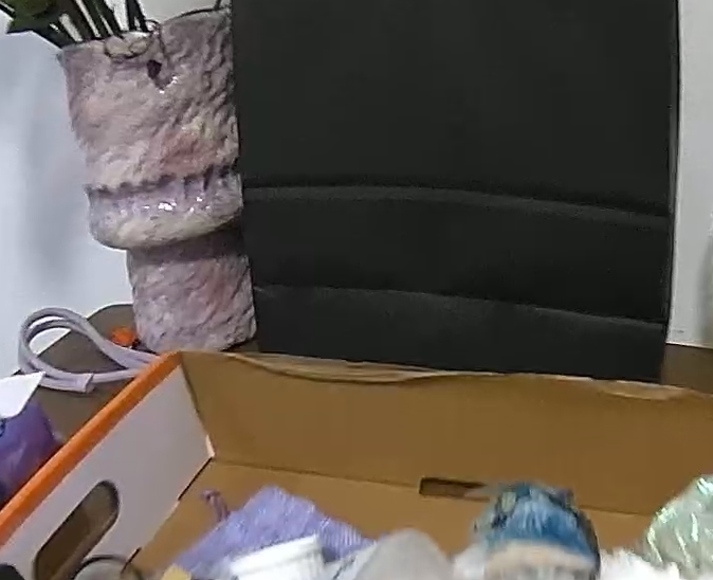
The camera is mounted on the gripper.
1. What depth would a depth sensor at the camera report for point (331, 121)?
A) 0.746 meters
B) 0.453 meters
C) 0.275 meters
B
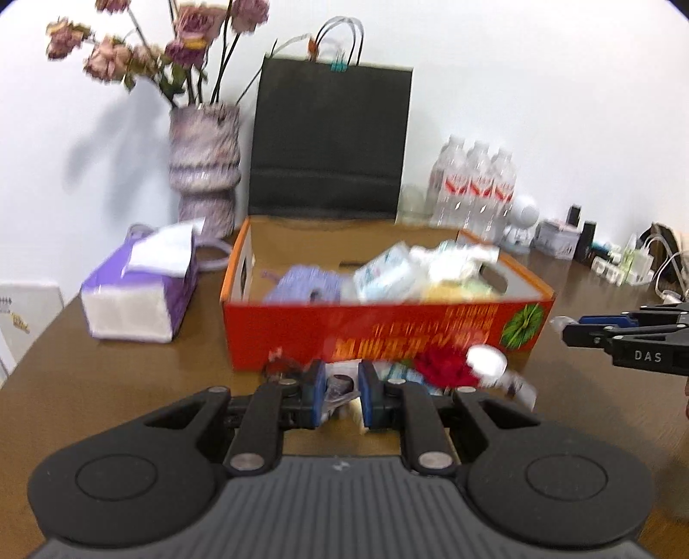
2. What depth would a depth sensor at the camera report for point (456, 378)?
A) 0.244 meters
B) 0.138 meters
A
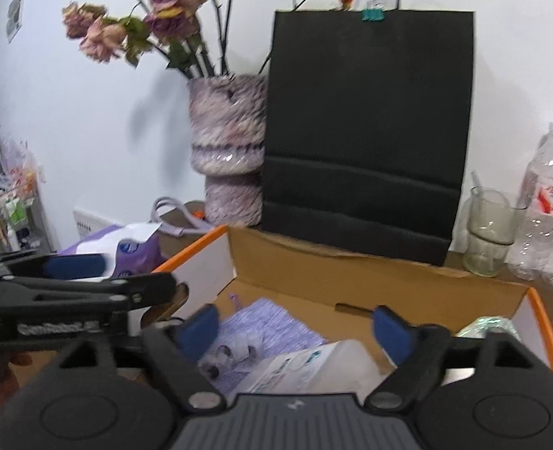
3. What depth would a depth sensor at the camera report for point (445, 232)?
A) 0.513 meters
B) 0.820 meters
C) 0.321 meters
C
